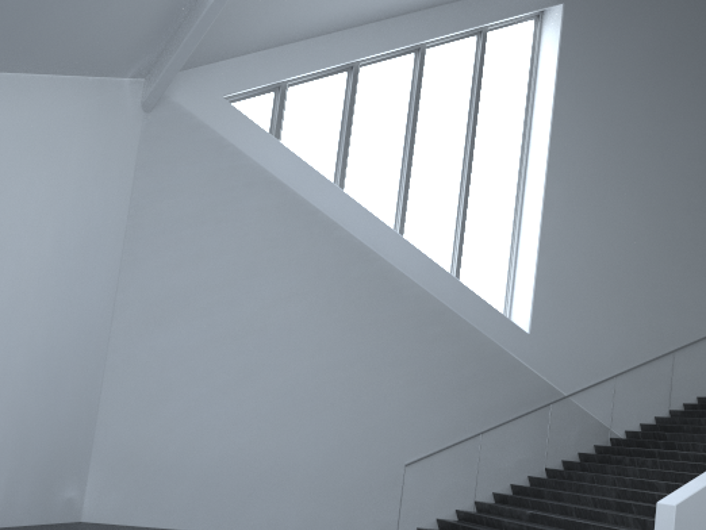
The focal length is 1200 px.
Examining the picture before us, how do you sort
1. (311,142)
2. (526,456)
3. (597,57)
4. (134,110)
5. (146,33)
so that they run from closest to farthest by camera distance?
(146,33), (134,110), (311,142), (526,456), (597,57)

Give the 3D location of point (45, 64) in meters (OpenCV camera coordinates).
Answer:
(-3.48, -2.27, 13.43)

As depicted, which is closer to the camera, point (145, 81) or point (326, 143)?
point (145, 81)

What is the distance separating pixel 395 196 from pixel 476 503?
202 inches

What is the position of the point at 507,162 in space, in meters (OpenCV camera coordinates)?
(2.70, -1.78, 21.13)

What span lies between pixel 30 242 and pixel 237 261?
4139mm

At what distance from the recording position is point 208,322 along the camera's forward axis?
1676 cm

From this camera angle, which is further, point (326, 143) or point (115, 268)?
point (326, 143)

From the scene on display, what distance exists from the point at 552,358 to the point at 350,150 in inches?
201

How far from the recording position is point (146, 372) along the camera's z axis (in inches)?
636

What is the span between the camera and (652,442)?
20186mm

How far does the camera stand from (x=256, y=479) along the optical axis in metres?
17.1

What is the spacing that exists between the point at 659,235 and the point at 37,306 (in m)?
12.8

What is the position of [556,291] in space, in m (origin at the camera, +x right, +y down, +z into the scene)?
(3.49, 0.46, 20.81)

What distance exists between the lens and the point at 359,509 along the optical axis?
18112 mm

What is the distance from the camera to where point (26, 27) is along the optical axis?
40.4 feet

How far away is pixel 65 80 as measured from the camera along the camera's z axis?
1412 cm

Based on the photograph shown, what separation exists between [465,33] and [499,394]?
613 centimetres

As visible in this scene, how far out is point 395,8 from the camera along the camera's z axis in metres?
18.8

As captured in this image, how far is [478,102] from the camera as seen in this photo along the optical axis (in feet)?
67.7

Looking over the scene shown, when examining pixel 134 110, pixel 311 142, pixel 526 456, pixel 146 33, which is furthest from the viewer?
pixel 526 456

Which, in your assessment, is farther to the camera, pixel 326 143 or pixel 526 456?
pixel 526 456

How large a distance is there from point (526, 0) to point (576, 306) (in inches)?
210
